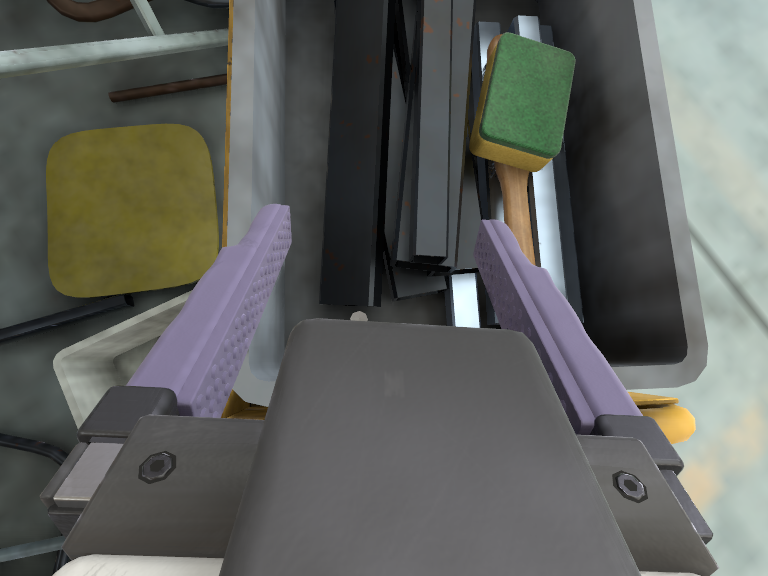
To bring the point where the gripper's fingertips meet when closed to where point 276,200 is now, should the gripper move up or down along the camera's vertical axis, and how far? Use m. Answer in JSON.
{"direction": "up", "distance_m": 0.049}

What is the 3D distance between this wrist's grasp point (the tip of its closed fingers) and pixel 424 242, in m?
0.116

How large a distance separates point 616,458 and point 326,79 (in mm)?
426

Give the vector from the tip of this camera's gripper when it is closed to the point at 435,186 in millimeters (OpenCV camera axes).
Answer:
(36, -49, 120)

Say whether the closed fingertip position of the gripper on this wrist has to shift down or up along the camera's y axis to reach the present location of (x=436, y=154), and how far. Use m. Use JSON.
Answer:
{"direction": "up", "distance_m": 0.073}

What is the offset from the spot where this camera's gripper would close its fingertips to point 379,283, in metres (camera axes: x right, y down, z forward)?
(-0.004, 0.020, 0.176)

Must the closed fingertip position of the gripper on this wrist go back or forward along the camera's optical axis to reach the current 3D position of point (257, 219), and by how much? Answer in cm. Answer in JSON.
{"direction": "back", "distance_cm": 2.0}

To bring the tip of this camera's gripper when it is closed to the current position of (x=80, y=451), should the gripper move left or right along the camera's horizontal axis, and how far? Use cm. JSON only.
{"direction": "left", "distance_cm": 5.0}

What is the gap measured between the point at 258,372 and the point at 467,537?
9.21 inches

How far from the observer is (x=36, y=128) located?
0.988 meters

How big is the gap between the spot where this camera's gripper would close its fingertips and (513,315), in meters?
0.068

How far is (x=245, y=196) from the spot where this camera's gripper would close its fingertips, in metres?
0.122

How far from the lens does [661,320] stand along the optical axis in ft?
0.906

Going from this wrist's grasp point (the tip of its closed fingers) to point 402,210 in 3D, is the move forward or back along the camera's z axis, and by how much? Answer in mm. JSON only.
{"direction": "forward", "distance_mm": 142}

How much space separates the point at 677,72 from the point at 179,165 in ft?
4.594

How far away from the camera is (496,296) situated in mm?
139

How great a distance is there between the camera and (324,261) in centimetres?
34.4

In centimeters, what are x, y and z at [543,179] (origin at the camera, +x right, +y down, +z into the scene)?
(13.9, -9.4, 35.0)

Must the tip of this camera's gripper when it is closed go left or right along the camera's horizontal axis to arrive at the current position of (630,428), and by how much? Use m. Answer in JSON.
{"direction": "right", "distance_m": 0.048}

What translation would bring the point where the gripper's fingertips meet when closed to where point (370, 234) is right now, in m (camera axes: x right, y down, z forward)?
(-0.011, -0.020, 0.165)
